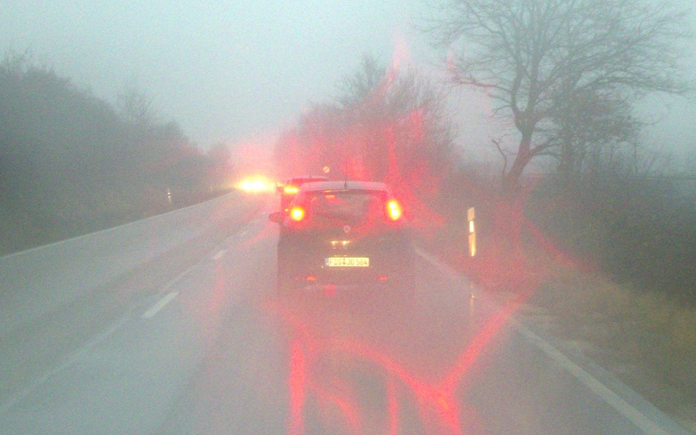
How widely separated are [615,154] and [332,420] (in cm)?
2224

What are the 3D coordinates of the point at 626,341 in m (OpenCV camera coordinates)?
(2.45, 1.09, 14.41)

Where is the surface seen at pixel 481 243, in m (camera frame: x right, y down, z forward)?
(2.36, 0.47, 29.02)

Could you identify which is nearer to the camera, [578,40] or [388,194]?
[388,194]

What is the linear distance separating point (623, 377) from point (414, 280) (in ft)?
21.8

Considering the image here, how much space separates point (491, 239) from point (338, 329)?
35.4ft

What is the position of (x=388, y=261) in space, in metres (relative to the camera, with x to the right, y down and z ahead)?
(0.46, 0.49, 18.73)

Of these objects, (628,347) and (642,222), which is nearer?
(628,347)

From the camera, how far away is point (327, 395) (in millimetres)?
18644

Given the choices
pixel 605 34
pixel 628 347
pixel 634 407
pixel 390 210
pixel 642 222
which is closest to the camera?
pixel 634 407

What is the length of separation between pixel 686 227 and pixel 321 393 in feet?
37.2

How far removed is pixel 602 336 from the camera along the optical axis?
49.6ft

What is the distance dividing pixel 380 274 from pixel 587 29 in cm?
3400

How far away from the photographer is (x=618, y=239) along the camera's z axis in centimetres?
3234

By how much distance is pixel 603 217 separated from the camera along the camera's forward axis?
37.3 m

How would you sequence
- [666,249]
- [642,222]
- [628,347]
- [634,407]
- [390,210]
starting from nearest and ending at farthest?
[634,407] → [628,347] → [390,210] → [666,249] → [642,222]

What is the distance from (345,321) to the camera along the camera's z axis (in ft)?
61.1

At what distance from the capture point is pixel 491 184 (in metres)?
29.0

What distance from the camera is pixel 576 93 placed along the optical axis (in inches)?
2031

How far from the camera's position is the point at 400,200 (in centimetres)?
1883

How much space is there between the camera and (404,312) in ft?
61.0

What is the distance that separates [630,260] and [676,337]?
16.3m

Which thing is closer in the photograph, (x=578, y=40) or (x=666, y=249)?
(x=666, y=249)
